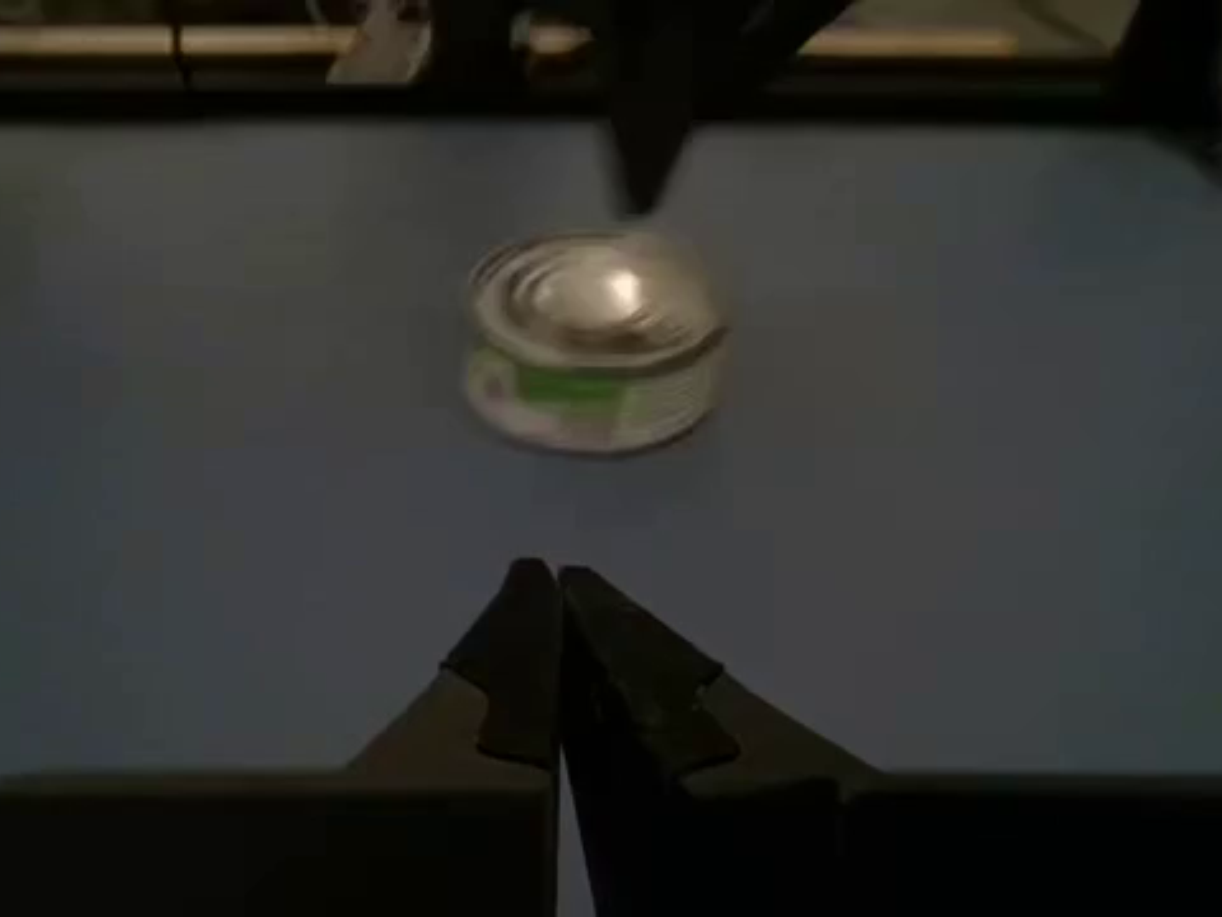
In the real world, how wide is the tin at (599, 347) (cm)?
around 8 cm
